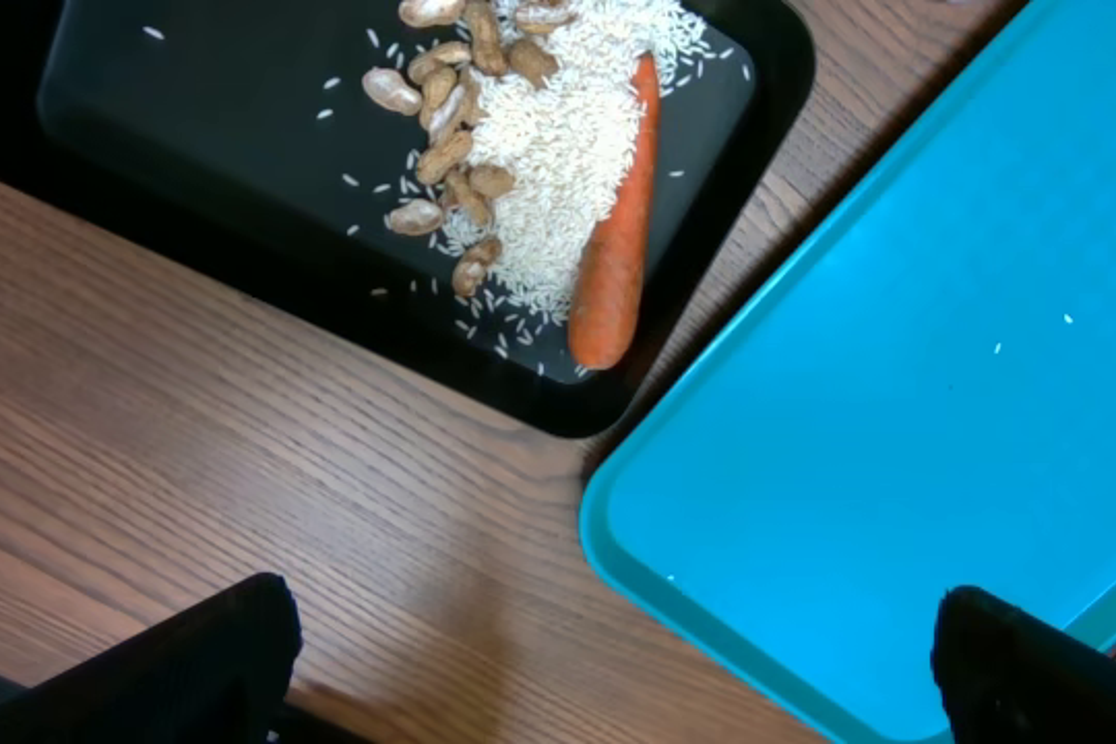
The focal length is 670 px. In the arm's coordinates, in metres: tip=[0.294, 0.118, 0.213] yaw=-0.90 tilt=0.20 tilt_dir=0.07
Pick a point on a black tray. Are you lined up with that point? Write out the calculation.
Black tray: at (187, 110)
Going straight down, the gripper lands at: (563, 315)
Offset right in the image ≈ -0.147 m
Offset up in the image ≈ 0.081 m
Image right, in the arm's axes = (cos(yaw), sin(yaw)) = (cos(-0.90), sin(-0.90)) = (0.622, -0.783)
Image up, in the arm's axes = (-sin(yaw), cos(yaw)) = (0.783, 0.622)
Move = offset right × image right + offset up × image up = -0.147 × (0.622, -0.783) + 0.081 × (0.783, 0.622) = (-0.028, 0.165) m
Target = tip + move = (0.294, 0.118) + (-0.028, 0.165) = (0.266, 0.283) m
Length of the move = √((-0.028)² + 0.165²) = 0.167 m
Lined up (within 0.02 m)? 0.167 ≥ 0.02, so no
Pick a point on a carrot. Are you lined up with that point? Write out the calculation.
Carrot: at (608, 288)
Going straight down, the gripper lands at: (563, 315)
Offset right in the image ≈ 0.018 m
Offset up in the image ≈ 0.013 m
Image right, in the arm's axes = (cos(yaw), sin(yaw)) = (cos(-0.90), sin(-0.90)) = (0.622, -0.783)
Image up, in the arm's axes = (-sin(yaw), cos(yaw)) = (0.783, 0.622)
Move = offset right × image right + offset up × image up = 0.018 × (0.622, -0.783) + 0.013 × (0.783, 0.622) = (0.021, -0.006) m
Target = tip + move = (0.294, 0.118) + (0.021, -0.006) = (0.315, 0.112) m
Length of the move = √(0.021² + (-0.006)²) = 0.022 m
Lined up (within 0.02 m)? 0.022 ≥ 0.02, so no
